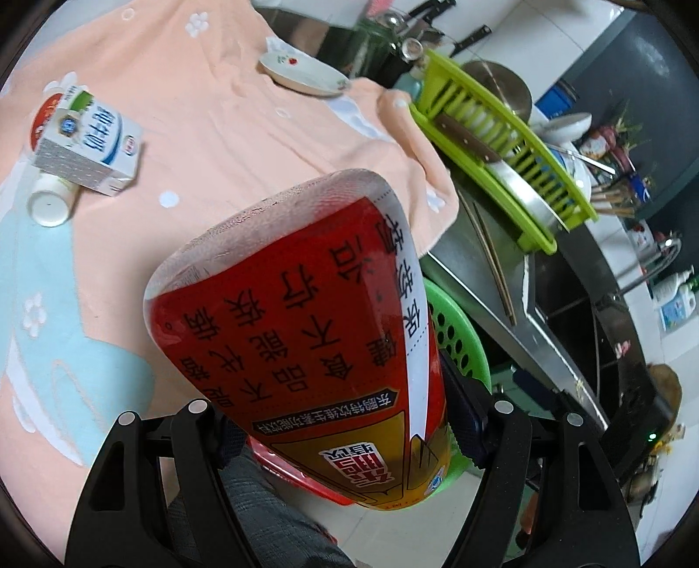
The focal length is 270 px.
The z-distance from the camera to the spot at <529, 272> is 43.3 cm.
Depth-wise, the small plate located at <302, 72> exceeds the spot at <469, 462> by 16.9 cm.
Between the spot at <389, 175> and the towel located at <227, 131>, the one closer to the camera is the towel located at <227, 131>.
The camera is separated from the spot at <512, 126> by 32.0 cm.
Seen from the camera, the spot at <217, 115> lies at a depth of 26.1 cm.
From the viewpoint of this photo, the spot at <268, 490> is 24.9 cm away.
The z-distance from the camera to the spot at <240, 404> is 6.1 cm.
